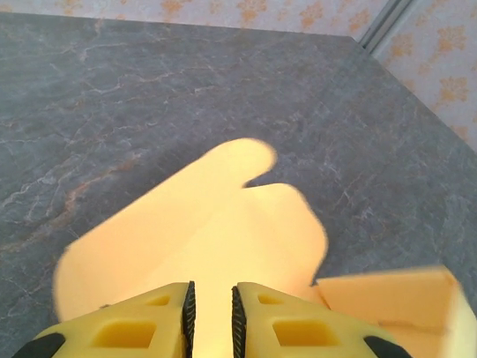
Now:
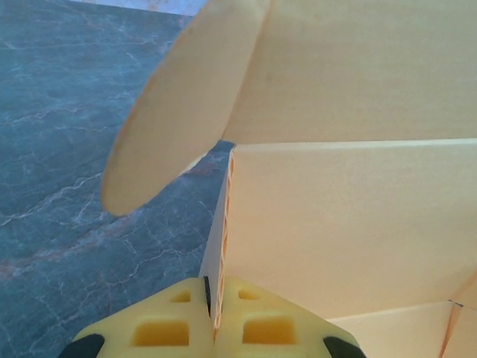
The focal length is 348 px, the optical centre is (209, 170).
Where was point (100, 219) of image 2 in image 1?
[47, 215]
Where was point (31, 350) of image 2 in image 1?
[9, 315]
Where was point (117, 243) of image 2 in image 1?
[63, 232]
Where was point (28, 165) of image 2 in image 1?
out of view
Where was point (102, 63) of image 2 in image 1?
[28, 75]
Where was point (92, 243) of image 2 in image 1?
[43, 234]
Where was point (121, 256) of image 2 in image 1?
[67, 241]
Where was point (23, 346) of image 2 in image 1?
[3, 313]
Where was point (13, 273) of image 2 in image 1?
out of view
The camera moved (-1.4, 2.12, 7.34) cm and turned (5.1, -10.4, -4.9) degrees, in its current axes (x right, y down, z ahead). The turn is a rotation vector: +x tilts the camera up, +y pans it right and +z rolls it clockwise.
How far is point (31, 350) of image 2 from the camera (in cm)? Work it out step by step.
In image 1: (9, 315)
Lens distortion: small
Without the rotation = (9, 315) rotated by (-5.1, 10.4, 4.9) degrees = (68, 324)
Parallax in x = 68 - 31 = 37 px
Pixels from centre = 68 - 209 = -141 px
Depth = (focal length × move right - pixels from centre × move ahead) / parallax = (348 × (-1.4) - (-141) × 7.34) / 37 = (-487.2 - (-1034.94)) / 37 = 547.74 / 37 = 14.8 cm
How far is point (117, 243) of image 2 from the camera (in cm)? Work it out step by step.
In image 1: (63, 232)
Lens distortion: small
Without the rotation = (63, 232) rotated by (-5.1, 10.4, 4.9) degrees = (125, 250)
Parallax in x = 125 - 117 = 8 px, too small to triangulate
Depth by eye ≈ 19.7 cm
